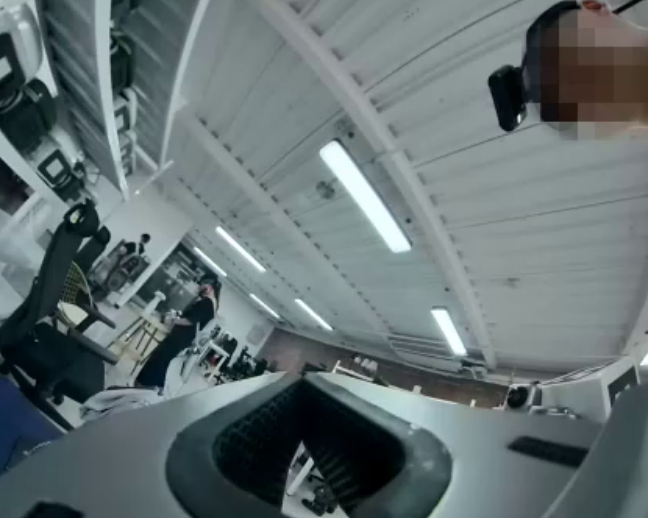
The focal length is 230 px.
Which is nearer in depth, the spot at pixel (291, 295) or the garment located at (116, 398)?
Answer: the garment located at (116, 398)
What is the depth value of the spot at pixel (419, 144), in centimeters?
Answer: roughly 171.7 centimeters
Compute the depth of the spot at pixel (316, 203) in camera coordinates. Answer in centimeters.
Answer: roughly 293.0 centimeters
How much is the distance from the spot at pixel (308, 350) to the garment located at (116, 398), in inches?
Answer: roughly 207.0 inches
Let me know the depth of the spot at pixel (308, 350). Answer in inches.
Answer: roughly 209.0 inches
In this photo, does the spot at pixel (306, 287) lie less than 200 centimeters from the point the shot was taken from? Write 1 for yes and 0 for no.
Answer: 0
